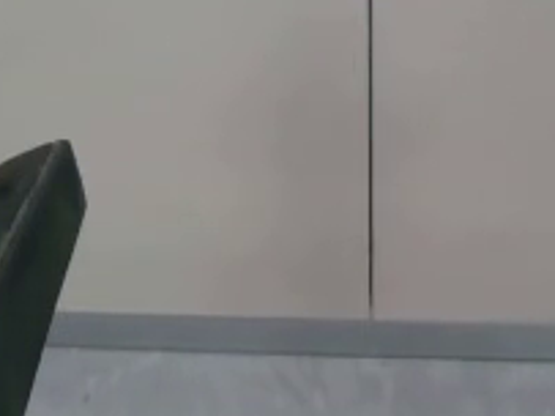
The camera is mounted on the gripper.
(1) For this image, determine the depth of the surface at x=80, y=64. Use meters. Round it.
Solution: 0.75 m
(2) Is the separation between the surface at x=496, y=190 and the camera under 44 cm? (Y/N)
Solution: N
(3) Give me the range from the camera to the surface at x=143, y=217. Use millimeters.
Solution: 846 mm
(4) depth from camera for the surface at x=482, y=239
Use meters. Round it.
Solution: 0.83 m
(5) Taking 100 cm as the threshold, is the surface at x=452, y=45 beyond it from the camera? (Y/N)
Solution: N
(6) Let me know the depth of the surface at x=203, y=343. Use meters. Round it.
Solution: 1.02 m
